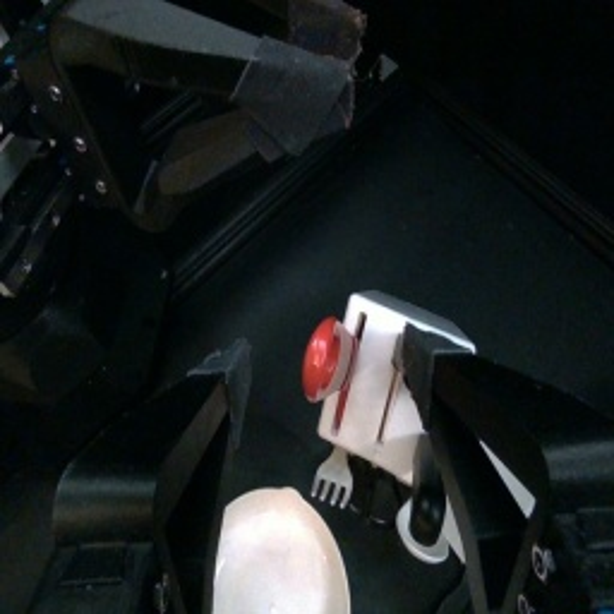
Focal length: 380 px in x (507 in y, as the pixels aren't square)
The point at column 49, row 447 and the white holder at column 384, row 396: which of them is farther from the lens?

The point at column 49, row 447

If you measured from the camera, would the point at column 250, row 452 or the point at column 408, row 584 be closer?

The point at column 408, row 584

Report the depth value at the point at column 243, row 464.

30.3 cm

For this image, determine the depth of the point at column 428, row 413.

12.6 cm

